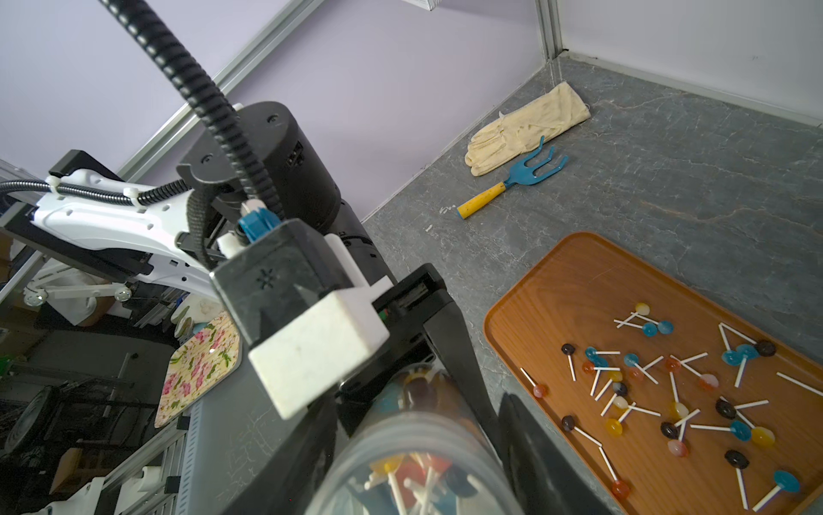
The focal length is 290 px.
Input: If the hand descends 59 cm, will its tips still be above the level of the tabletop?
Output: No
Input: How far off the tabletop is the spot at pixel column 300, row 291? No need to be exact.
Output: 39 cm
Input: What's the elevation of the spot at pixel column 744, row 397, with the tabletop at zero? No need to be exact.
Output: 0 cm
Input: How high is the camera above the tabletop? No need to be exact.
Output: 44 cm
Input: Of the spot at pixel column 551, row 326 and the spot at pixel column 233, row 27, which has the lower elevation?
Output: The spot at pixel column 551, row 326
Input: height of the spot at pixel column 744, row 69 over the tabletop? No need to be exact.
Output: 3 cm
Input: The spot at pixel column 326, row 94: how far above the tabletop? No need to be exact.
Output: 25 cm
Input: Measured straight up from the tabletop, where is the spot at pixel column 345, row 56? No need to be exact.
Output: 27 cm
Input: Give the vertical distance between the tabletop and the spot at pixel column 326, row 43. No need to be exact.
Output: 31 cm
